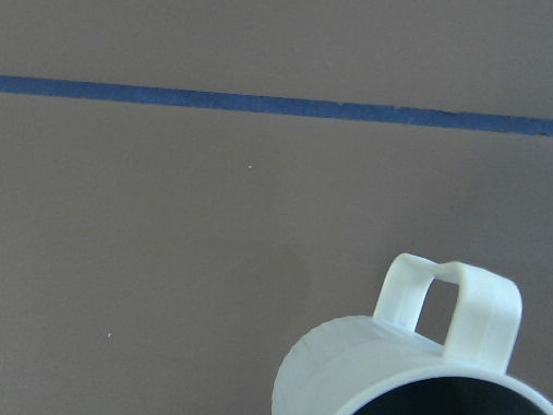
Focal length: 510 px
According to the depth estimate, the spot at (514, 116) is 303mm from the camera.
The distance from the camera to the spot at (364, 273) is 299mm.
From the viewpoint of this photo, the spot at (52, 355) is 289mm away.
